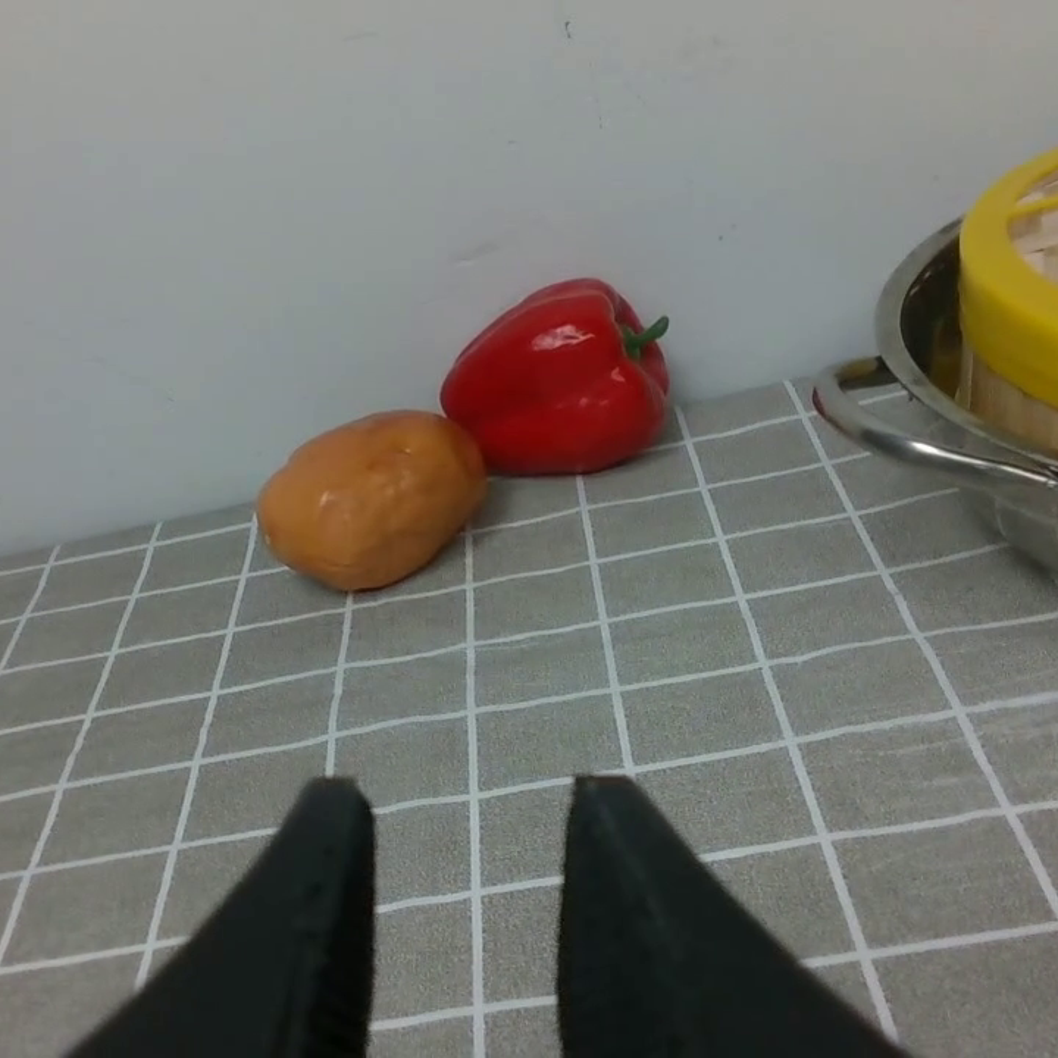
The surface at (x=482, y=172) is 118mm above the counter.
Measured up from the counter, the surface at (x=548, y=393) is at 43mm.
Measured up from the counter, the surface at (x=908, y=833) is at 0mm.
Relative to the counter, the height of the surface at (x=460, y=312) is 62mm.
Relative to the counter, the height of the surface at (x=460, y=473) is 34mm.
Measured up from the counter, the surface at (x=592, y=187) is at 101mm.
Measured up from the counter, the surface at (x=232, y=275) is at 100mm.
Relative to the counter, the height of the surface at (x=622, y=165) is 107mm.
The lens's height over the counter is 261mm.
